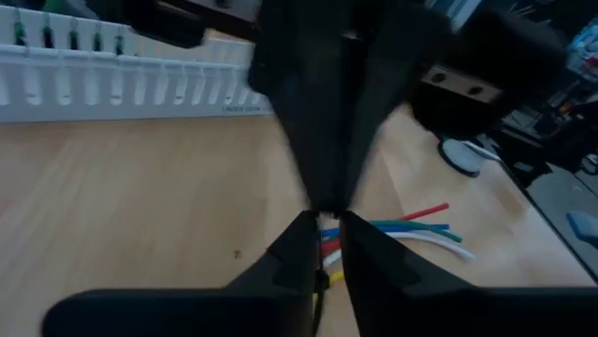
Of the pair pixel column 261, row 140 and pixel column 121, row 200, the one farther out is pixel column 261, row 140.
The depth of pixel column 94, row 267 is 142 mm.
The extra depth of pixel column 541, row 172 over pixel column 307, row 217 is 515 mm.
Pixel column 332, row 178 sits 100 mm from the camera.
The depth at pixel column 522, row 239 is 332 mm.
